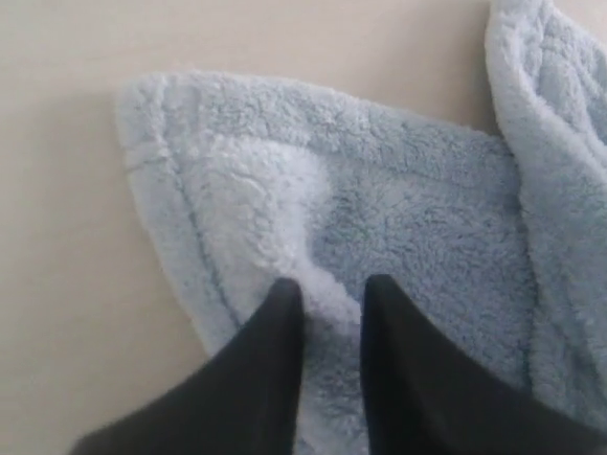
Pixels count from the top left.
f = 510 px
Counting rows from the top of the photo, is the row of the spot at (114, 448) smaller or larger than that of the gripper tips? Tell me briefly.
The row number is larger for the spot at (114, 448).
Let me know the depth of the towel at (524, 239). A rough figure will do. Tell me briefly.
It's roughly 16 centimeters from the lens.
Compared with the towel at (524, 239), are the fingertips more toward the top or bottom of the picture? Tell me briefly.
The fingertips are nearer the bottom of the picture than the towel at (524, 239).
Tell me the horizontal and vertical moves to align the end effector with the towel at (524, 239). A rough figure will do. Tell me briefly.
I'd say 6 centimeters to the right and 0 centimeters up.
